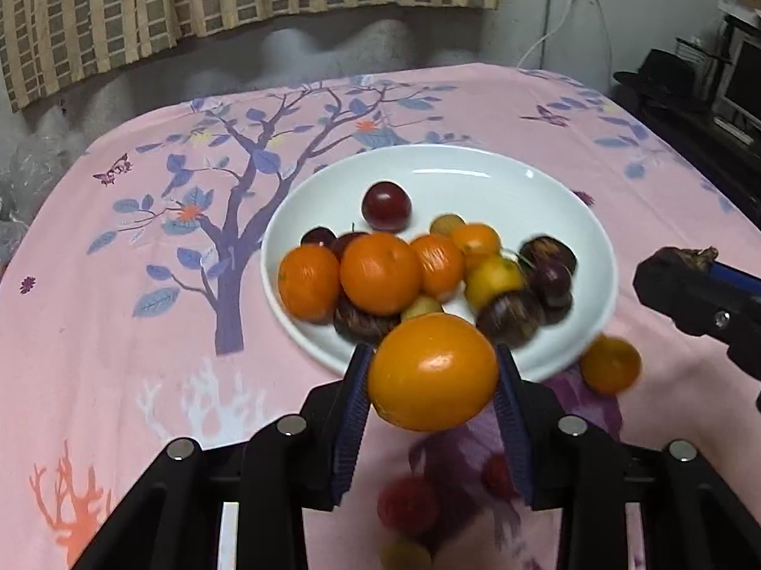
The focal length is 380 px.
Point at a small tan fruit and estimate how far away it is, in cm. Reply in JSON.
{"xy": [405, 559], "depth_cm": 13.2}
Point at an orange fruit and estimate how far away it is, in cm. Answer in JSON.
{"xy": [433, 371], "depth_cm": 9.8}
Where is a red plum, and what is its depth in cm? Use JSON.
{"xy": [385, 206], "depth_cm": 28.1}
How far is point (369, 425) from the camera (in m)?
0.193
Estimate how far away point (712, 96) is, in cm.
106.6
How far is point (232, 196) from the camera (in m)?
0.335
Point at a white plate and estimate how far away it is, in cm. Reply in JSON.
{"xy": [589, 233], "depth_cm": 28.3}
